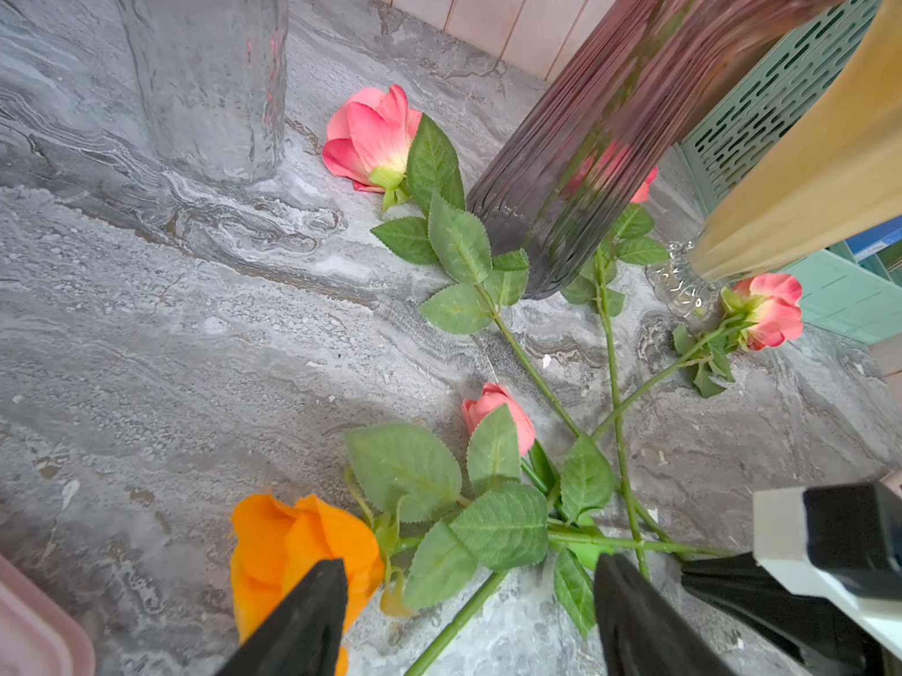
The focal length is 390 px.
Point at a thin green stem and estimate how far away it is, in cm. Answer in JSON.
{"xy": [474, 604], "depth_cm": 19.2}
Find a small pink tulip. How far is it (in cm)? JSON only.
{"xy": [374, 125], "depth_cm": 25.1}
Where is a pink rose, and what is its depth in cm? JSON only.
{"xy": [497, 394], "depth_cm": 22.5}
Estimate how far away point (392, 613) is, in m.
0.18
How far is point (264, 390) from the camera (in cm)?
20.1
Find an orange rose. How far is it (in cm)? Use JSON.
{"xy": [310, 533], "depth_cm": 13.7}
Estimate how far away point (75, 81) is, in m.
0.23
